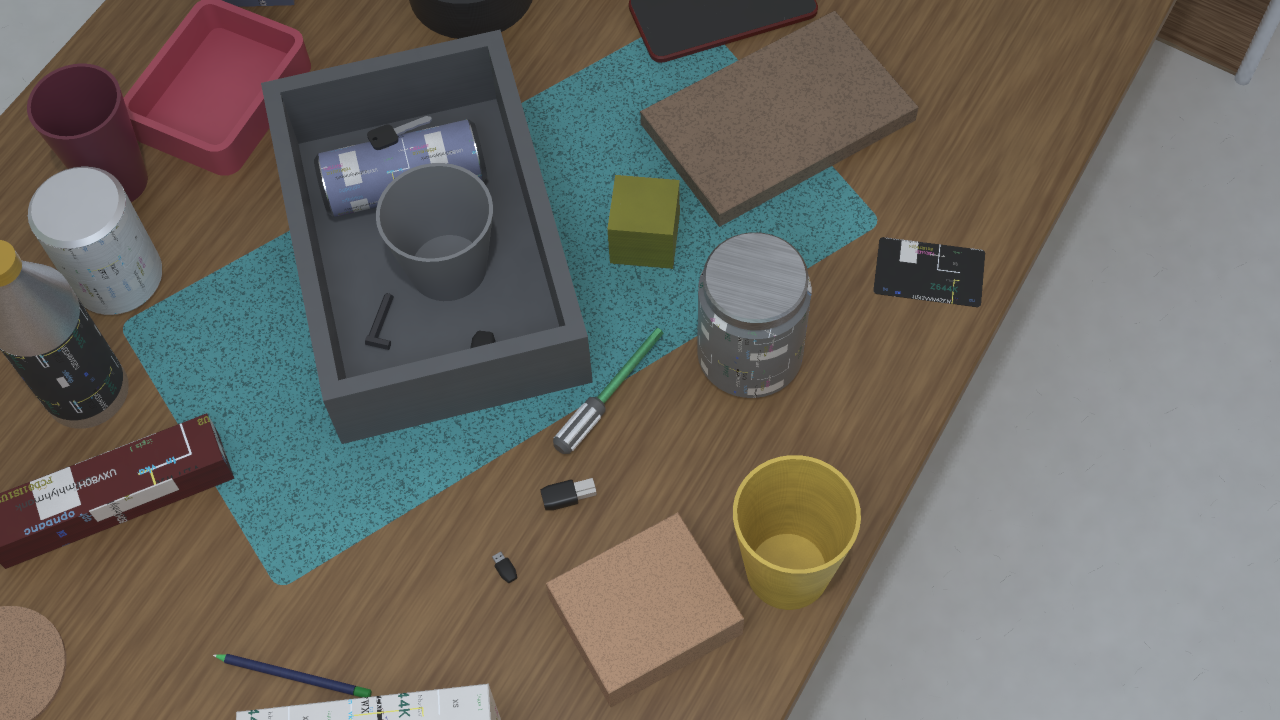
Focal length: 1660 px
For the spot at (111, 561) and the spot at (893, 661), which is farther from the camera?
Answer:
the spot at (893, 661)
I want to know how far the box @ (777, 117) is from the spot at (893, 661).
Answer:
0.78 m
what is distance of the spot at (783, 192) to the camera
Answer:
1.38 m
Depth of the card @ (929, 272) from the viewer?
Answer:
1.34 m
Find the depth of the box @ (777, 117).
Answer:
1.39 m
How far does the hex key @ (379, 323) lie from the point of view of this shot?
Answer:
1.32 m
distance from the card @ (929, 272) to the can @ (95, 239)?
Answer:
0.65 m
